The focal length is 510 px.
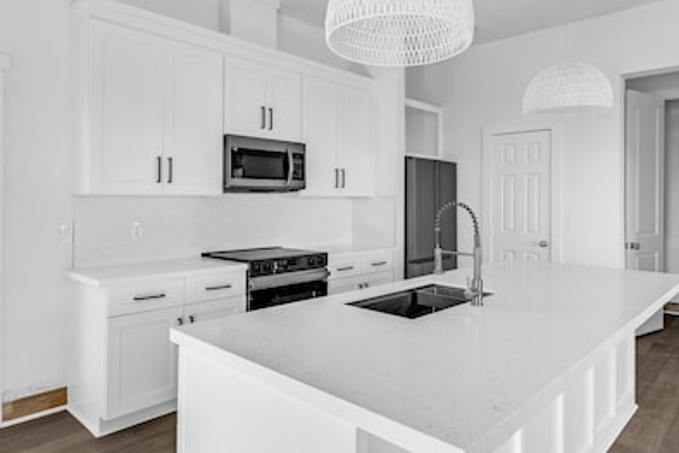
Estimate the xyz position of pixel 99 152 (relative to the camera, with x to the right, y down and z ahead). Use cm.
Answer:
(-138, -43, 295)

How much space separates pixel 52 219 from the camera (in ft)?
10.0

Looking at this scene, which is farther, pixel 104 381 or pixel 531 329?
pixel 104 381

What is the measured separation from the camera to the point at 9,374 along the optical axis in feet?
9.72

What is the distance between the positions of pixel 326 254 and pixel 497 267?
126 cm

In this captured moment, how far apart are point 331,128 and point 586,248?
2485 mm

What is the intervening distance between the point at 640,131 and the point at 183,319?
167 inches

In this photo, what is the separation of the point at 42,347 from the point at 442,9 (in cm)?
290

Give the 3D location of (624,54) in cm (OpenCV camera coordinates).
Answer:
(242, -146, 420)

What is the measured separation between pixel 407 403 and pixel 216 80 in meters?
2.85

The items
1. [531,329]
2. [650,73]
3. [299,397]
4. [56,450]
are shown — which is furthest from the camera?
[650,73]

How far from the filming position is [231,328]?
5.74 feet

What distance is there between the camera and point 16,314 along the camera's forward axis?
2.97 metres

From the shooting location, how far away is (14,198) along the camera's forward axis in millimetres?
2921

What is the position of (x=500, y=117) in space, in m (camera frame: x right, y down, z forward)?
(1.60, -1.08, 4.96)

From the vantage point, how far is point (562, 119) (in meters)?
4.52

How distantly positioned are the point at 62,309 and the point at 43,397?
19.9 inches

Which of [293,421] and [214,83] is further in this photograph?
[214,83]

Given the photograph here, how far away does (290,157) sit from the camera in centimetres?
382

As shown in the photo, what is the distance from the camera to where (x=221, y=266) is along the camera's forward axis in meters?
3.24

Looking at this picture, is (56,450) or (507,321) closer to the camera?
(507,321)

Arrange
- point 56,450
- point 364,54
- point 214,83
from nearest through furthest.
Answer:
point 364,54, point 56,450, point 214,83

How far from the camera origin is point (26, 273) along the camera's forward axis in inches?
118
